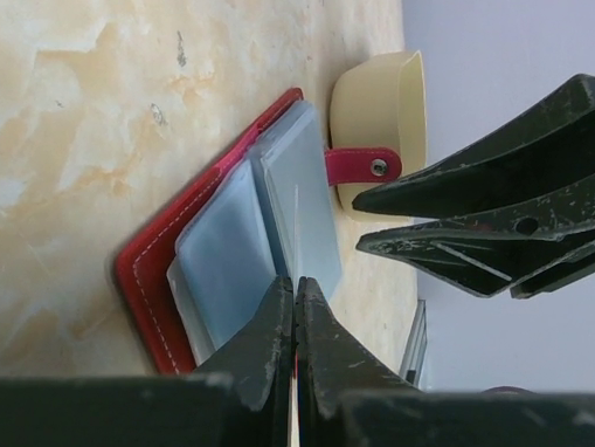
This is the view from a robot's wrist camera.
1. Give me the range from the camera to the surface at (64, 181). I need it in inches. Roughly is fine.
Approximately 4 inches
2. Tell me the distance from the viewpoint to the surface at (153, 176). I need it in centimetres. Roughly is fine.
Approximately 14 centimetres
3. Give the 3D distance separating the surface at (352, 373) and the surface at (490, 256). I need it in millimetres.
Approximately 196 millimetres
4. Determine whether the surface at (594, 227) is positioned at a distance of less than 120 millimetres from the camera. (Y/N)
N
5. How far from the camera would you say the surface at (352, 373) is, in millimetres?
Approximately 78 millimetres
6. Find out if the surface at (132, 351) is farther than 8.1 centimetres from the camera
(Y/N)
Y
